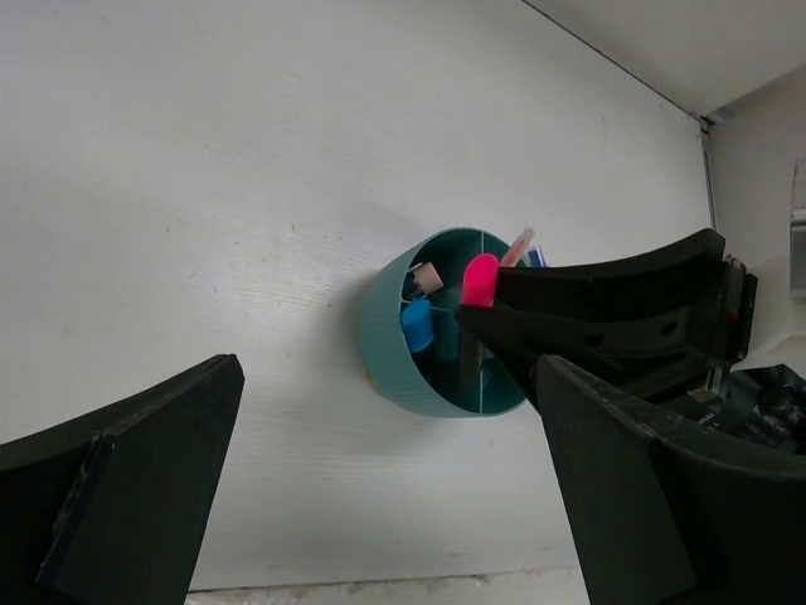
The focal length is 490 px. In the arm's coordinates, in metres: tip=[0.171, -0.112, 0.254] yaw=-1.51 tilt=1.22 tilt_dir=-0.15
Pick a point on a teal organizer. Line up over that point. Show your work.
Teal organizer: at (387, 339)
Where the gripper would land: (227, 413)
Offset right in the picture ≈ 0.094 m
Offset up in the picture ≈ 0.050 m
Picture right, in the arm's axes = (cos(yaw), sin(yaw)) = (cos(-1.51), sin(-1.51)) = (0.061, -0.998)
Picture up, in the arm's axes = (-sin(yaw), cos(yaw)) = (0.998, 0.061)
Move = offset right × picture right + offset up × picture up = 0.094 × (0.061, -0.998) + 0.050 × (0.998, 0.061) = (0.056, -0.091) m
Goal = tip + move = (0.171, -0.112) + (0.056, -0.091) = (0.227, -0.203) m
Distance to move = √(0.056² + (-0.091)²) = 0.107 m
Already lined up (within 0.02 m)? 0.107 ≥ 0.02, so no
